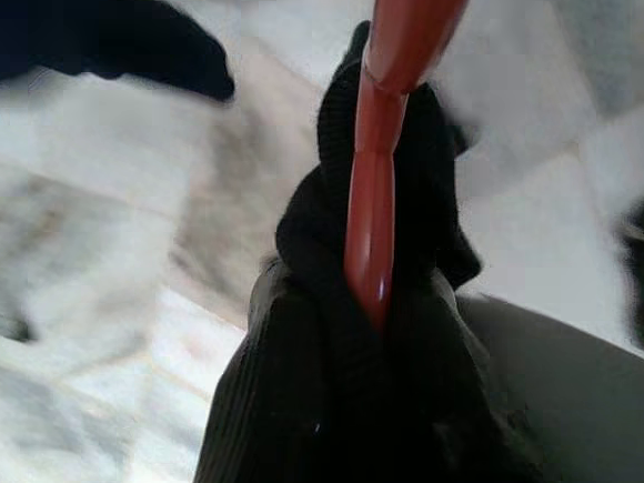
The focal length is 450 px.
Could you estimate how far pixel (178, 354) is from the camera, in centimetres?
~70.3 cm
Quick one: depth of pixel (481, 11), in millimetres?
~582 mm
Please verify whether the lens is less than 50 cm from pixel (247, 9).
No
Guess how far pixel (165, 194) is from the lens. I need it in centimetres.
~66.9 cm
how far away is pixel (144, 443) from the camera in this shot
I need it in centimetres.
~74.6 cm
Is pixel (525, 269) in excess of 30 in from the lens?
No
